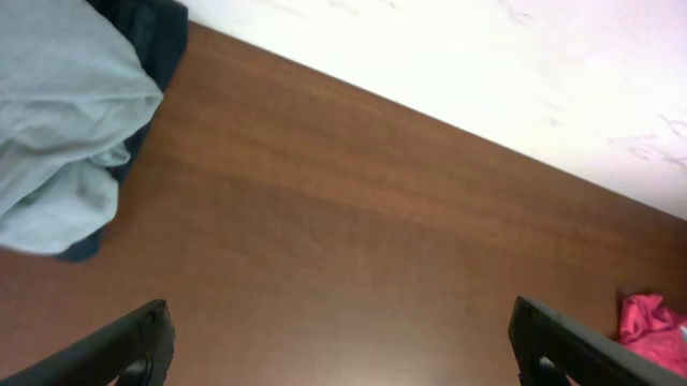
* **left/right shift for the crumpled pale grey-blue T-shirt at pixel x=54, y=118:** Left 0.209 m
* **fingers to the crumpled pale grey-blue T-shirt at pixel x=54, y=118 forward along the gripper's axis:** 0.176 m
